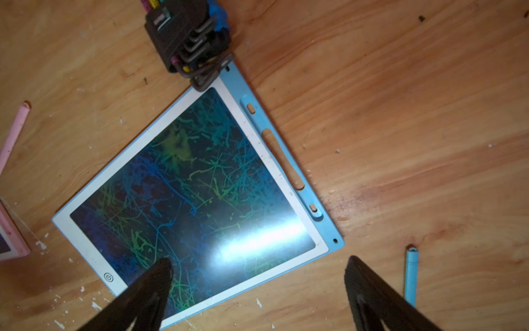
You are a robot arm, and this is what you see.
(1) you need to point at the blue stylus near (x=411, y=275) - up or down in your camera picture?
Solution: Down
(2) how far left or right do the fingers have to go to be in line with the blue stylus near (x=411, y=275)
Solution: Right by 13.7 centimeters
